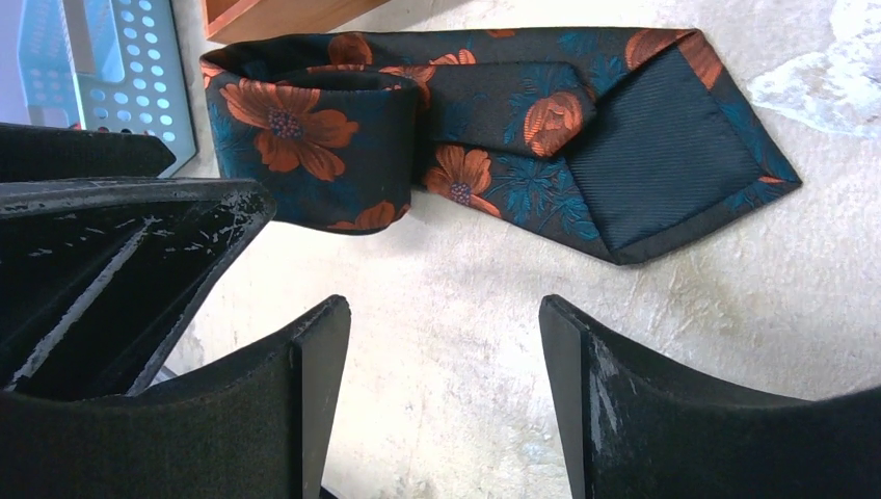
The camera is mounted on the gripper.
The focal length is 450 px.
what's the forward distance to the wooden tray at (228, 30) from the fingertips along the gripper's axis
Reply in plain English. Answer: Along where the gripper points, the separation between its tips and the wooden tray at (228, 30) is 17 centimetres.
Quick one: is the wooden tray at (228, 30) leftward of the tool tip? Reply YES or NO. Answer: YES
